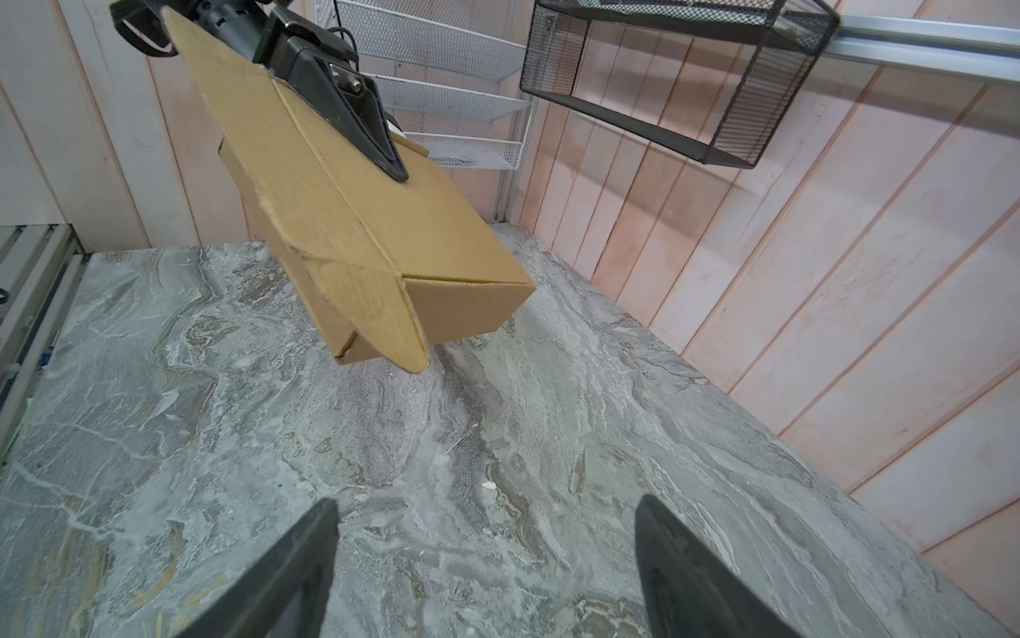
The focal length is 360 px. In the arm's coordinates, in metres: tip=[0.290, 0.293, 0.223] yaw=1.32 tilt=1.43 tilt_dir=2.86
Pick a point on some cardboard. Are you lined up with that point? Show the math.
Cardboard: pixel (401, 271)
Spot straight below the gripper: below the picture
Offset right in the picture ≈ -0.037 m
Offset up in the picture ≈ 0.092 m
Picture right, in the arm's axes = (cos(yaw), sin(yaw)) = (cos(1.32), sin(1.32)) = (0.248, 0.969)
Picture up, in the arm's axes = (-sin(yaw), cos(yaw)) = (-0.969, 0.248)
Move = offset right · picture right + offset up · picture up = -0.037 · (0.248, 0.969) + 0.092 · (-0.969, 0.248) = (-0.098, -0.013) m
Goal = tip + move = (0.290, 0.293) + (-0.098, -0.013) = (0.192, 0.280) m
Length of the move = √((-0.098)² + (-0.013)²) = 0.099 m
Lined up (within 0.02 m)? 0.099 ≥ 0.02, so no
